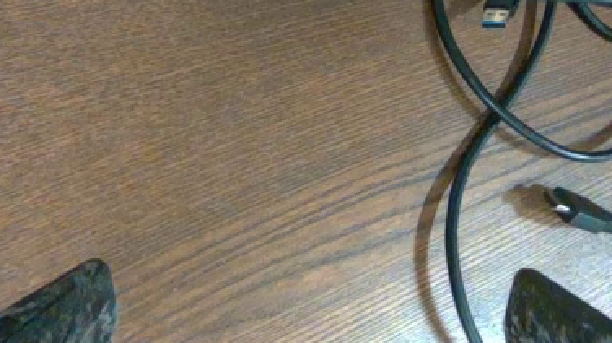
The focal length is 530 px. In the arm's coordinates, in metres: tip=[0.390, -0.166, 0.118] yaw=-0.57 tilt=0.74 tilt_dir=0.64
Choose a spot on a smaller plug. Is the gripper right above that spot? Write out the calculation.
Smaller plug: at (583, 213)
Going straight down, the gripper lands at: (221, 256)
Error right in the image: about 0.181 m
Error up in the image: about 0.020 m
Image right, in the arm's axes = (cos(yaw), sin(yaw)) = (cos(-0.57), sin(-0.57)) = (0.842, -0.540)
Image up, in the arm's axes = (-sin(yaw), cos(yaw)) = (0.540, 0.842)
Move = error right * image right + error up * image up = 0.181 * (0.842, -0.540) + 0.020 * (0.540, 0.842) = (0.163, -0.081) m
Goal = tip + move = (0.390, -0.166) + (0.163, -0.081) = (0.553, -0.247) m
Distance to move = sqrt(0.163^2 + (-0.081)^2) = 0.182 m
Lined up (within 0.02 m)? 0.182 >= 0.02, so no
